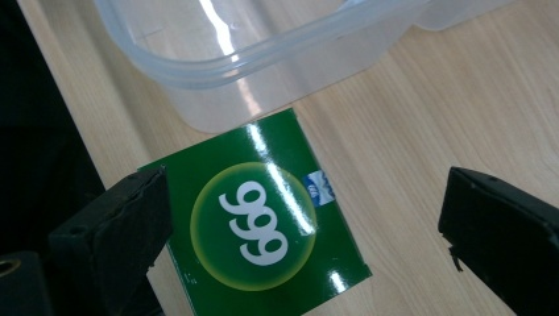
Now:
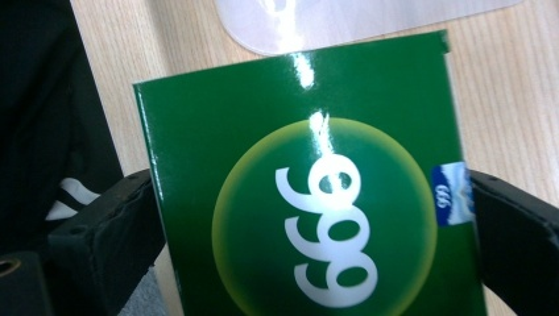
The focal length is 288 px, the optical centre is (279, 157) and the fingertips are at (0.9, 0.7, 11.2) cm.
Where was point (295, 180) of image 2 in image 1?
[230, 199]
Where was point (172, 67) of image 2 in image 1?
[152, 155]
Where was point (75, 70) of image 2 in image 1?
[75, 172]
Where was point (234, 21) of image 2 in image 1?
[188, 116]
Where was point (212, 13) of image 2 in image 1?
[174, 114]
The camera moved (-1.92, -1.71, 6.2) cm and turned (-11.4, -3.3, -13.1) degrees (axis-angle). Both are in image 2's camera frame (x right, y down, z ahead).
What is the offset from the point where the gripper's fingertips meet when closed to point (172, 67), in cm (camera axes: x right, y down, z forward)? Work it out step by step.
Same point in image 1: (152, 155)
Lens distortion: small
Without the rotation = (152, 155) rotated by (11.4, 3.3, 13.1) degrees = (178, 71)
Parallax in x = 178 - 172 = 6 px, too small to triangulate
Depth by eye: about 14.5 cm
Right of the camera = (x - centre x) * depth / focal length = (172 - 279) * 14.5 / 288 = -5.4 cm
Down from the camera = (y - centre y) * depth / focal length = (67 - 157) * 14.5 / 288 = -4.5 cm
Offset = (right, down, depth) - fingertips = (-5.4, -4.5, 14.5) - (0.9, 0.7, 11.2) = (-6.3, -5.2, 3.3) cm
Between the fingers? no
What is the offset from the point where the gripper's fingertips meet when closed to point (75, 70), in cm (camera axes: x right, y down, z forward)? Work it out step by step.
Same point in image 1: (75, 172)
Lens distortion: small
Without the rotation = (75, 172) rotated by (11.4, 3.3, 13.1) degrees = (103, 71)
Parallax in x = 103 - 75 = 28 px
Pixels from centre = 103 - 279 = -176 px
Depth = (focal length * move right - pixels from centre * move ahead) / parallax = (288 * (-1.92) - (-176) * 6.2) / 28 = (-552.96 - (-1091.2)) / 28 = 538.24 / 28 = 19.2 cm
Right of the camera = (x - centre x) * depth / focal length = (75 - 279) * 19.2 / 288 = -13.6 cm
Down from the camera = (y - centre y) * depth / focal length = (70 - 157) * 19.2 / 288 = -5.8 cm
Offset = (right, down, depth) - fingertips = (-13.6, -5.8, 19.2) - (0.9, 0.7, 11.2) = (-14.5, -6.5, 8.0) cm
Between the fingers? no
